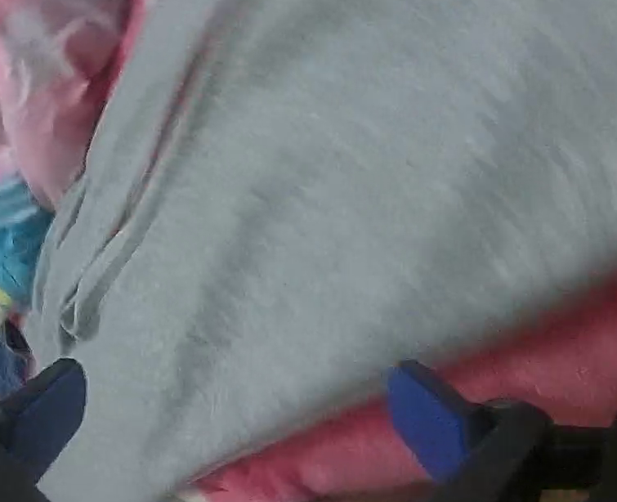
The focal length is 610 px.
Please estimate how far the spot at (464, 486) lies from the spot at (78, 128).
[A] 41.5 centimeters
[B] 25.9 centimeters
[C] 107.0 centimeters
[D] 66.7 centimeters
[D]
What's the depth to the spot at (299, 450)?
[A] 39.5 centimeters
[B] 12.2 centimeters
[C] 21.9 centimeters
[C]
camera distance: the spot at (302, 441) less than the spot at (464, 486)?
[A] Yes
[B] No
[B]
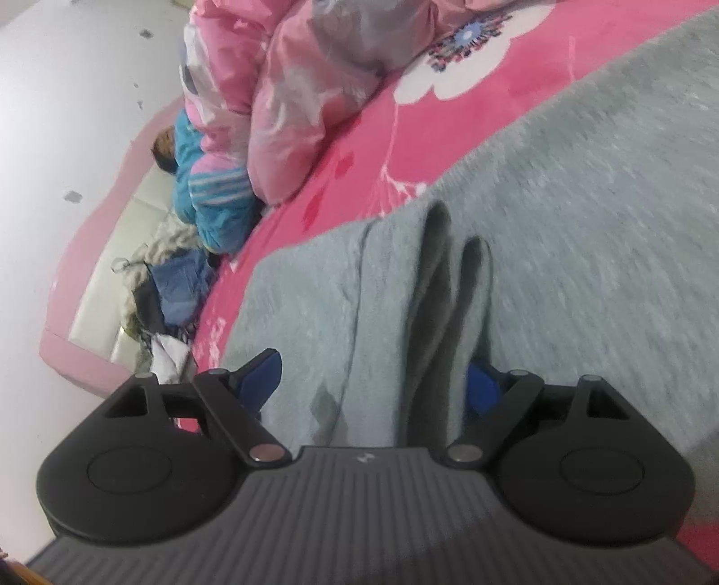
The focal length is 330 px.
Please estimate how far the spot at (112, 288) lies from the spot at (544, 81).
[A] 217.7 centimeters
[B] 149.2 centimeters
[B]
What's the depth to the spot at (544, 81)?
[A] 20.6 centimeters
[B] 14.5 centimeters
[A]
camera distance: the spot at (187, 366) less than the spot at (112, 288)?
[A] No
[B] Yes
[B]
